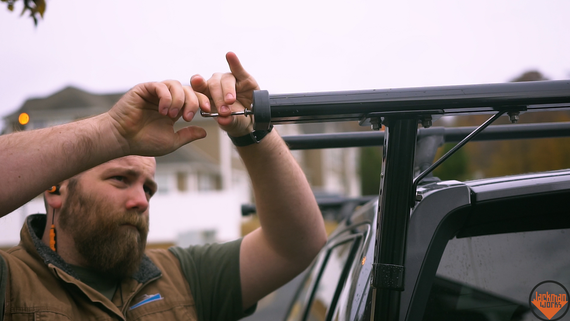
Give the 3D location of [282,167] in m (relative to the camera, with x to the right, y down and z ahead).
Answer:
(-0.01, 0.03, 2.23)

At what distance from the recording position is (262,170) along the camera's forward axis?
2.19 meters

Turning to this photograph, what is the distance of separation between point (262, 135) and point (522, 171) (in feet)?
89.4

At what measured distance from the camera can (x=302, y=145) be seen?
2.31m

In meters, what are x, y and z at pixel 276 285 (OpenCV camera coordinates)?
(-0.05, 0.70, 2.64)

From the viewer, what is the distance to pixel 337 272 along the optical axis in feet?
8.39

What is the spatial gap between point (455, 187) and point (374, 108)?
47 centimetres

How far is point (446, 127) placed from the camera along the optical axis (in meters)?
2.14

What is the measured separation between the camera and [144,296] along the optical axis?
2296 mm

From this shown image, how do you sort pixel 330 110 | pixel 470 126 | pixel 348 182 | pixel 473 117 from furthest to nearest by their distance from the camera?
pixel 348 182
pixel 473 117
pixel 470 126
pixel 330 110

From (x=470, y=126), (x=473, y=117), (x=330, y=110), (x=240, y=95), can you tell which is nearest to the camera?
(x=330, y=110)

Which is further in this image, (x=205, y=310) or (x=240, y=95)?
(x=205, y=310)

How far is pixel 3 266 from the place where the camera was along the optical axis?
1873 millimetres

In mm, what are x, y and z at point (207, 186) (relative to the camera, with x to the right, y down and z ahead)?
(-5630, 1897, 34074)

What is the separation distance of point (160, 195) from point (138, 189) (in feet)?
63.4

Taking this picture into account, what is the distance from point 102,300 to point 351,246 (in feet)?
3.88

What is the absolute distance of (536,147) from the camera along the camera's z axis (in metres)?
23.9

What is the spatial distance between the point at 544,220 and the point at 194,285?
1768mm

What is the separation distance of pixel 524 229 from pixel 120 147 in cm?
132

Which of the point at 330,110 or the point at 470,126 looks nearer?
the point at 330,110

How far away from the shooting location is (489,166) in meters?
32.6

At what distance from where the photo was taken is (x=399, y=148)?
1.24m

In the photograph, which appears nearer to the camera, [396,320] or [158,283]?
[396,320]
